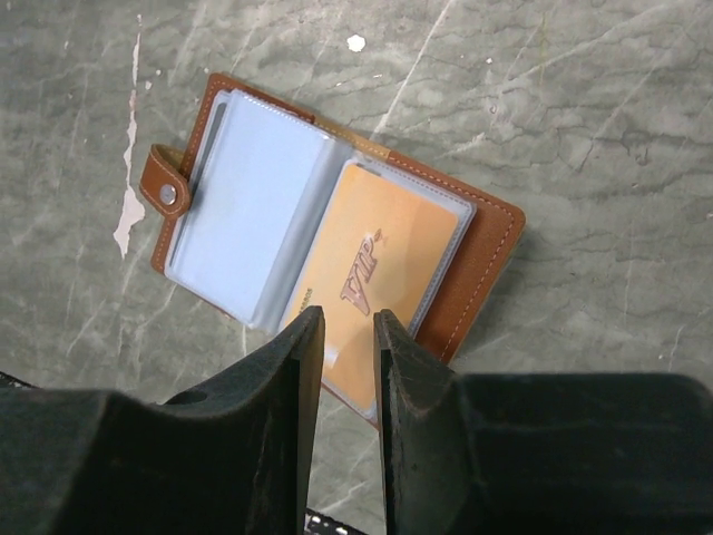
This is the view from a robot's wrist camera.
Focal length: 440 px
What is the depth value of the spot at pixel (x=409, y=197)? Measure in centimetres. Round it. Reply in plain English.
The range from the camera to the spot at pixel (x=409, y=197) is 16 cm.
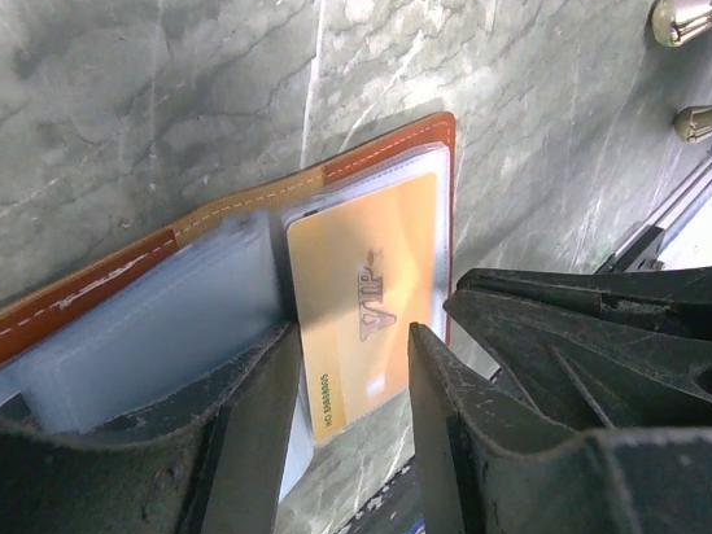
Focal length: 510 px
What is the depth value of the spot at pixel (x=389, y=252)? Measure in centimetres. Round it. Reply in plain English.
The range from the camera to the spot at pixel (x=389, y=252) is 16 cm.
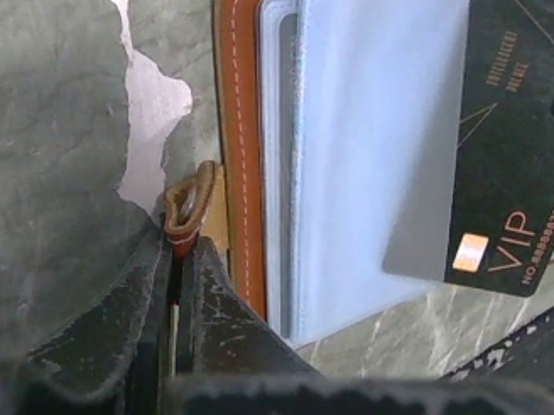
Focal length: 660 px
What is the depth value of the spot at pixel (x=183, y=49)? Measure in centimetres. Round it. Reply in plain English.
The range from the camera to the spot at pixel (x=183, y=49) is 14 cm.
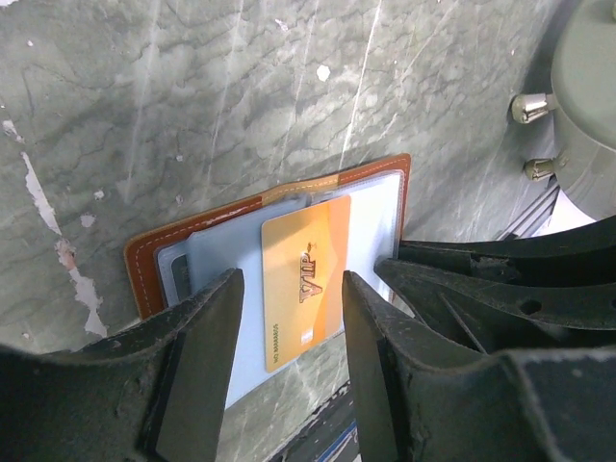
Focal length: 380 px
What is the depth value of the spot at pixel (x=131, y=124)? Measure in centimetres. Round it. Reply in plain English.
The range from the camera to the spot at pixel (x=131, y=124) is 12 cm.
